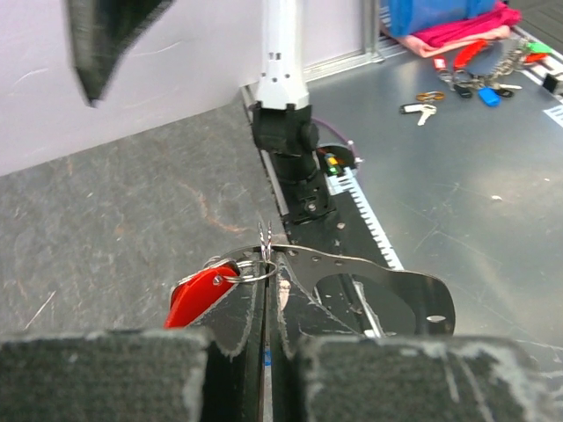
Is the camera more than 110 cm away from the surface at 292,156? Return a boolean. false
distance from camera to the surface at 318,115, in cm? ~73.0 cm
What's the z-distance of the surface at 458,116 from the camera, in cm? ~66.2 cm
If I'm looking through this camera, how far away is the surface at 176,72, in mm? ~768 mm
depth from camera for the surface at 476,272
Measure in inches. ~19.0 in
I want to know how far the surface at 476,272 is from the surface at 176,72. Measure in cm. ~65.0 cm
